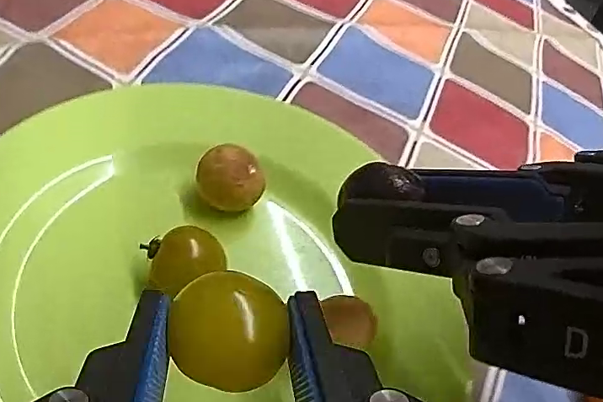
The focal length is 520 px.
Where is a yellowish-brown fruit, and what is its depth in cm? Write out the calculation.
Pixel: (228, 177)
Edge pixels: (195, 179), (265, 179)
Apparent span = 265 − 195 = 70 px
Physical span ≈ 2.9 cm
Depth = focal length × physical span / apparent span = 520 × 2.9 / 70 = 21.5 cm
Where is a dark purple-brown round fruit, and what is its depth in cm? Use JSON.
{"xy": [390, 182], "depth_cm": 14.6}
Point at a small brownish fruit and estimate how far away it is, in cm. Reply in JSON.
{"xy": [351, 321], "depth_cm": 17.2}
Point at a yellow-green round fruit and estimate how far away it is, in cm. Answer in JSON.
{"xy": [228, 330], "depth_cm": 10.4}
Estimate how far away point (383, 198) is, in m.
0.14
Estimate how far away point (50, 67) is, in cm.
28.3
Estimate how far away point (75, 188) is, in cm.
21.8
